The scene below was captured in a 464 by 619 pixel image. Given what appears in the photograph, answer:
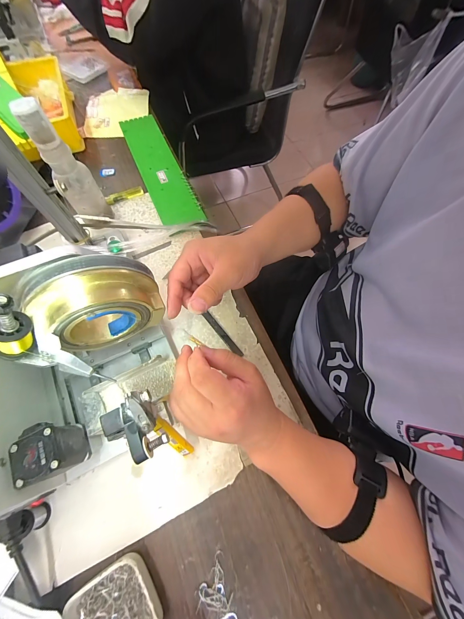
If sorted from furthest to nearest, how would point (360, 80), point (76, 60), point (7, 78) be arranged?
1. point (360, 80)
2. point (76, 60)
3. point (7, 78)

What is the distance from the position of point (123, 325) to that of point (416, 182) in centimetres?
33.8

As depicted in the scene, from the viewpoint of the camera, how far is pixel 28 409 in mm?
304

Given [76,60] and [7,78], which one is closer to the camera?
[7,78]

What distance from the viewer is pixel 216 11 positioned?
579 mm

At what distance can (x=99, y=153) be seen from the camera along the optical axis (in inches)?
21.03

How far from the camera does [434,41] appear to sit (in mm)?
1053

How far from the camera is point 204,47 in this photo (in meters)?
0.626

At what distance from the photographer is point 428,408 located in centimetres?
23.5

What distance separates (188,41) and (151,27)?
107mm

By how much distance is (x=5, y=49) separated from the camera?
592 millimetres

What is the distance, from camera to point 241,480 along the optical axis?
31.8cm

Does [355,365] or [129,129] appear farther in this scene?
[129,129]

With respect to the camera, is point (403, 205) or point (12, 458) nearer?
point (12, 458)

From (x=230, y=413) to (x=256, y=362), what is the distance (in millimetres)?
164

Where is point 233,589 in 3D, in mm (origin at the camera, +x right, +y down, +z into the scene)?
(2, 320, 279)

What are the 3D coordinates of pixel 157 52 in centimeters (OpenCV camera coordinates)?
(-17.6, -60.8, 57.8)

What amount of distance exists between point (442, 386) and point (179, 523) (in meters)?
0.329

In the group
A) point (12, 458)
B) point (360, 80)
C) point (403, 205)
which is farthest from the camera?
point (360, 80)

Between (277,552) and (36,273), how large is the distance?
0.397 meters

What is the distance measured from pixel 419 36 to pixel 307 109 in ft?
2.063

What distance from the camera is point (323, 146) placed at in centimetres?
166.1

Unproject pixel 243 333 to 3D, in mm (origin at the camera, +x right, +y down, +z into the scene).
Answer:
(18, 39, 396)
